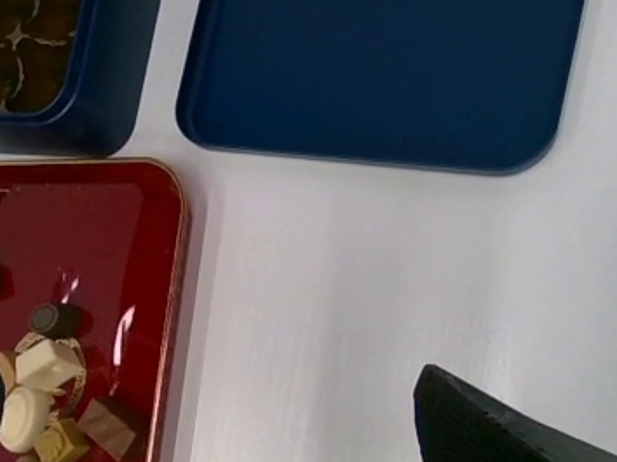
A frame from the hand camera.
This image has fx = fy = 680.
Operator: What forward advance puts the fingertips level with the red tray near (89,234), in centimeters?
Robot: 19.0 centimeters
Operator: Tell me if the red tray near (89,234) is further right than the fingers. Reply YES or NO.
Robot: NO
